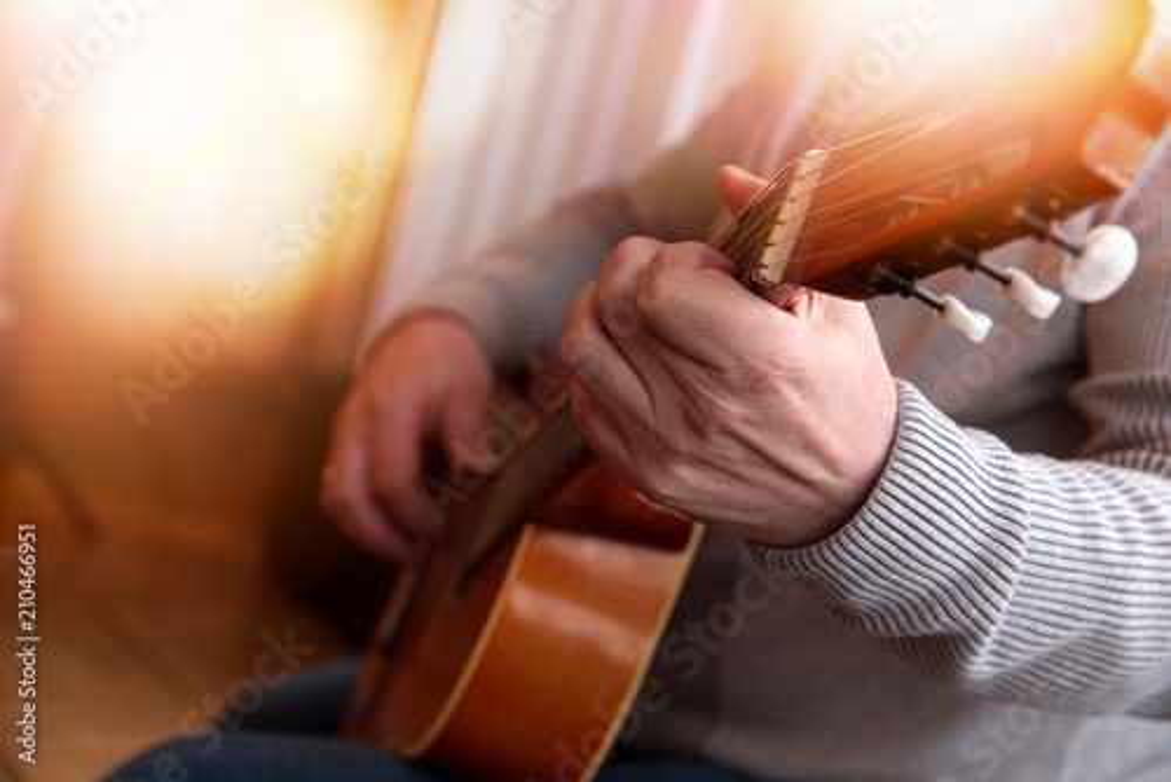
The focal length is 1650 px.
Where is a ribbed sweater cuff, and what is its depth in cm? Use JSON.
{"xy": [923, 534], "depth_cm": 64.9}
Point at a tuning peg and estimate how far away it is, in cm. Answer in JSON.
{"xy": [1090, 258], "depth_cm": 51.7}
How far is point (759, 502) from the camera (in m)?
0.648
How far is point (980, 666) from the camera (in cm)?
69.7
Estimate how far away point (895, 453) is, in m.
0.641
